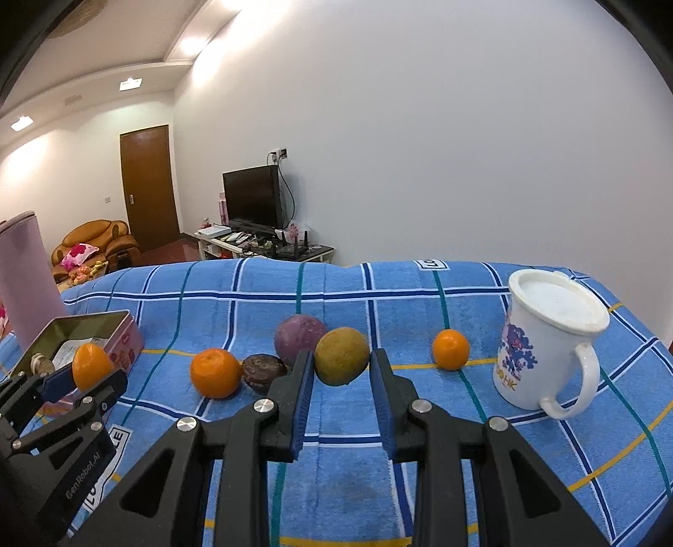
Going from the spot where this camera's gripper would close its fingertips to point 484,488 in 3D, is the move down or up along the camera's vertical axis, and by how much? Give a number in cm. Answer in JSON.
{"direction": "down", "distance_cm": 1.9}

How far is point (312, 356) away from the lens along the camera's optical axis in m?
0.116

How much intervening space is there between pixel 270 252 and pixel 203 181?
1.968 meters

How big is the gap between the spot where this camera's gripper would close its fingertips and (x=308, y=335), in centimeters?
9.1

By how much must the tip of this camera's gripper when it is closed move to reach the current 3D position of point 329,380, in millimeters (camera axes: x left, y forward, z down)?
(6, -14, 5)

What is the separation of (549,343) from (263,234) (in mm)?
1813

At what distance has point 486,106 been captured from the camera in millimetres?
735

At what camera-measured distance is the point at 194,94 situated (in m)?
2.216

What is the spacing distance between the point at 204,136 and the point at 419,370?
3.219 meters

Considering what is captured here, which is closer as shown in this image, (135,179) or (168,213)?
(135,179)

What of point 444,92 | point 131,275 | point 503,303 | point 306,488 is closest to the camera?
point 306,488

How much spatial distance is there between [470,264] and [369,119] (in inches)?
46.70

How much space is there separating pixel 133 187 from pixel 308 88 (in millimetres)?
3460

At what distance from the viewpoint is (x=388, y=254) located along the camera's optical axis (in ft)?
4.485

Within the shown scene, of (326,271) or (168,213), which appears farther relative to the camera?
(168,213)

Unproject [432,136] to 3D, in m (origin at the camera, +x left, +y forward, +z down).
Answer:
(-0.416, 0.957, -0.689)

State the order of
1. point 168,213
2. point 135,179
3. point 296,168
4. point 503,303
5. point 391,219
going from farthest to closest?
point 168,213 → point 135,179 → point 296,168 → point 391,219 → point 503,303

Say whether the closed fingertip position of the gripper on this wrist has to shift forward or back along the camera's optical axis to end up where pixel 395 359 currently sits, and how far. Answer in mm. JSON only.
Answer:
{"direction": "forward", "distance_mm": 114}

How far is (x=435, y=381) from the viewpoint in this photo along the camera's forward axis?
21.3cm

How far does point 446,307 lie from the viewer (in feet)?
0.849

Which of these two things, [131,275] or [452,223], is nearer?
[131,275]

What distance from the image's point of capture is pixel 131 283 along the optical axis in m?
0.301

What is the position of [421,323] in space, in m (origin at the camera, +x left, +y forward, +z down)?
(-0.084, 0.257, 0.034)

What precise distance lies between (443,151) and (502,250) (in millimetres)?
502

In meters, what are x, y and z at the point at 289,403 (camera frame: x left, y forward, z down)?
(0.017, 0.080, 0.038)

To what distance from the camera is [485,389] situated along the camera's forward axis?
196 mm

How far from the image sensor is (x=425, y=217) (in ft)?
3.771
